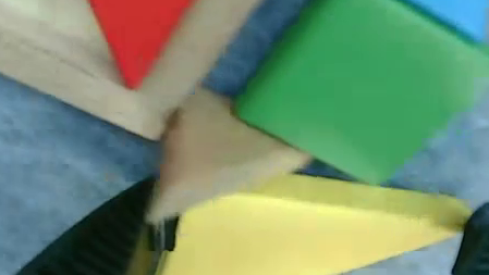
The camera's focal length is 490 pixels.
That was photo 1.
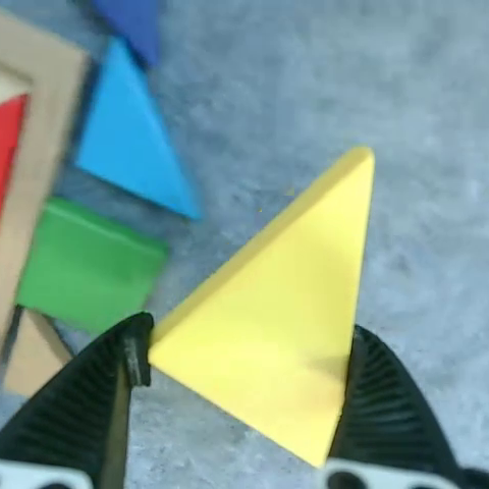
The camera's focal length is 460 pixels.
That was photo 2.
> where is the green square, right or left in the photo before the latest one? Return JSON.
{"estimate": "right"}
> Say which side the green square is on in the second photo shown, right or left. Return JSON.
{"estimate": "left"}
